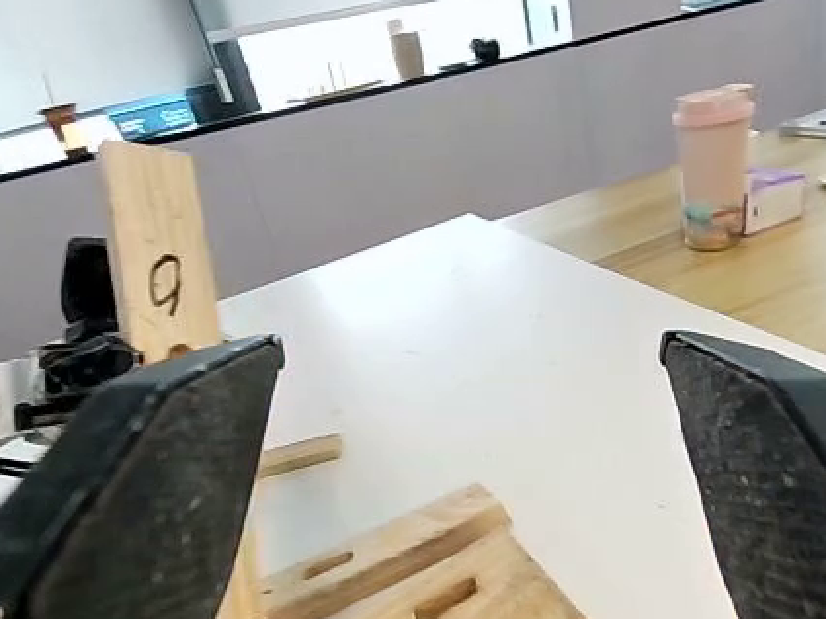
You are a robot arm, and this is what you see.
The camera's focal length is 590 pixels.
Input: Longest side of the pink cup at x=713, y=118 — how long?
[a] 0.18 m
[b] 0.05 m
[c] 0.34 m
[d] 0.10 m
Output: a
Input: Checking: how far is the pink cup at x=713, y=118 from my camera right now?
[a] 0.32 m
[b] 0.67 m
Output: b
